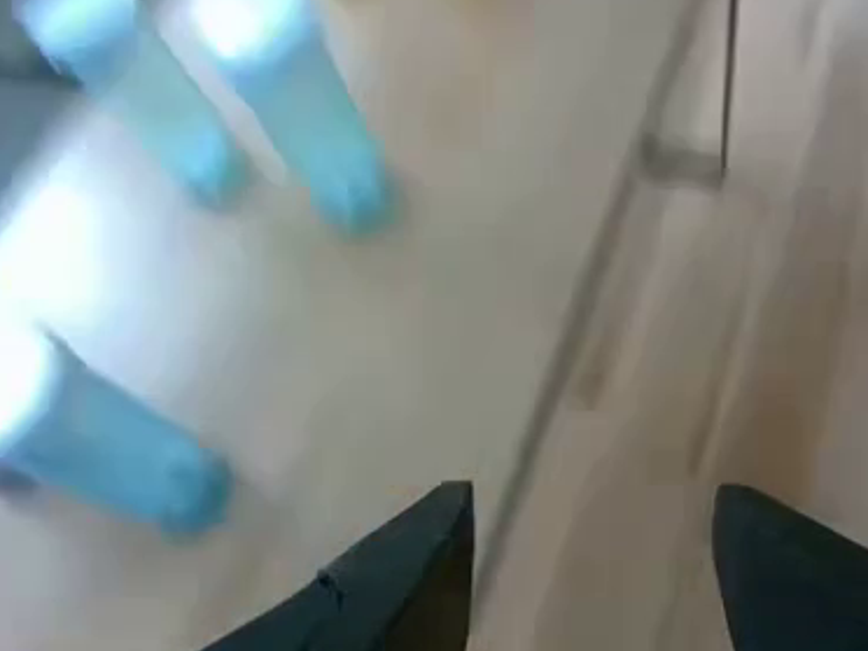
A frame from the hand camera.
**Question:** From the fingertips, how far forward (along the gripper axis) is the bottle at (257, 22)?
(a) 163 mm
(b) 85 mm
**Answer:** b

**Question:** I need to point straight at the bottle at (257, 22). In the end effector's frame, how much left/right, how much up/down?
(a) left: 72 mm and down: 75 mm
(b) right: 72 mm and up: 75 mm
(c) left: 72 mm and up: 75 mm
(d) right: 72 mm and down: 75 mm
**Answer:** c

